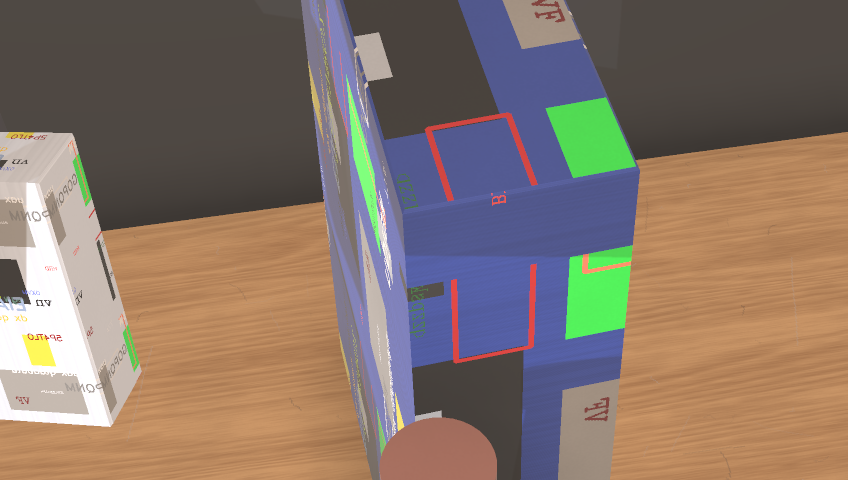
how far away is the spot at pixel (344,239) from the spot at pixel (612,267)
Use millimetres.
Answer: The vector from the spot at pixel (612,267) to the spot at pixel (344,239) has a length of 183 millimetres.
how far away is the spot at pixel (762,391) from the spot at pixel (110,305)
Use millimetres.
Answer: The vector from the spot at pixel (110,305) to the spot at pixel (762,391) has a length of 331 millimetres.
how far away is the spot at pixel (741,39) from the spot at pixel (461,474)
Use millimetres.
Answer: The vector from the spot at pixel (461,474) to the spot at pixel (741,39) has a length of 418 millimetres.
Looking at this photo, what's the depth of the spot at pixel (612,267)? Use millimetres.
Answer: The spot at pixel (612,267) appears at a camera distance of 421 millimetres.
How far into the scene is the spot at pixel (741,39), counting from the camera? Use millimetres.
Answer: The camera depth at the spot at pixel (741,39) is 773 millimetres.
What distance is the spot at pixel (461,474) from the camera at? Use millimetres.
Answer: Judging by eye, the spot at pixel (461,474) is 411 millimetres from the camera.
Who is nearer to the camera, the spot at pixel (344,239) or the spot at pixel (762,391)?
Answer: The spot at pixel (344,239) and the spot at pixel (762,391) differ in depth, and the closer of them is the spot at pixel (344,239).
